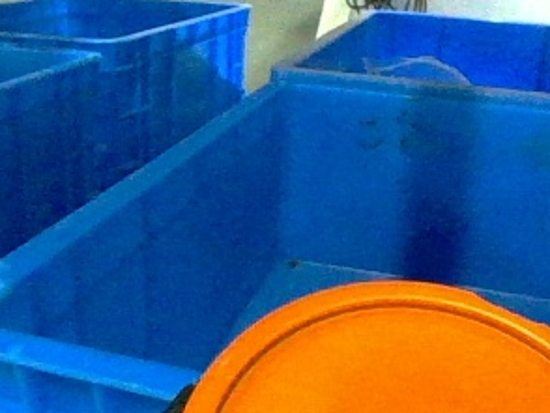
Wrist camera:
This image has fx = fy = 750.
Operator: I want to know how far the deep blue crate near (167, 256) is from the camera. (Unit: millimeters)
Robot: Approximately 412 mm.
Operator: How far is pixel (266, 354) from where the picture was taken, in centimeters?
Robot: Depth: 7.1 cm.
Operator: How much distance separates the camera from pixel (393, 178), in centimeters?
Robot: Maybe 62.2 cm.
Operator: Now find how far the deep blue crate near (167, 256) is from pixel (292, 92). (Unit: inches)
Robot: Best guess: 9.9 in.
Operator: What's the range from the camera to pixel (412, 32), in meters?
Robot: About 1.017 m.
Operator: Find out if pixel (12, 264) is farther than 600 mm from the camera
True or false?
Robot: false
